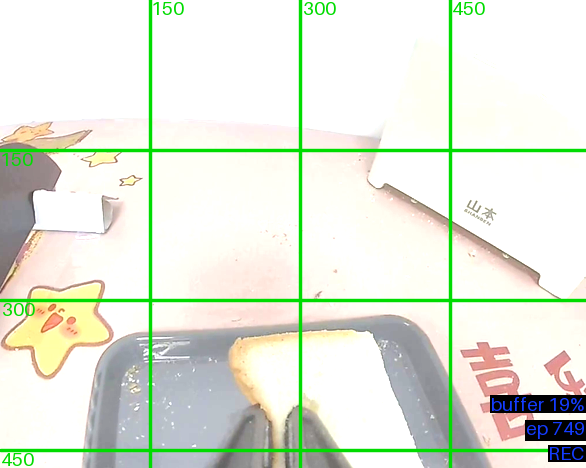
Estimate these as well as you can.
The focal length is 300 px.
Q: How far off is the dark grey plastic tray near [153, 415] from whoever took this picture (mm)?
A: 103mm.
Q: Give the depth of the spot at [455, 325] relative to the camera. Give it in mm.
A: 174mm.
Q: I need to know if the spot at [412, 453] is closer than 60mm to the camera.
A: No.
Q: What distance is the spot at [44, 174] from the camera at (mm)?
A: 180mm.
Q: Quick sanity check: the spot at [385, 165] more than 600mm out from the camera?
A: No.
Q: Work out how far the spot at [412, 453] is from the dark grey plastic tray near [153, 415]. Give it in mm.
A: 100mm.
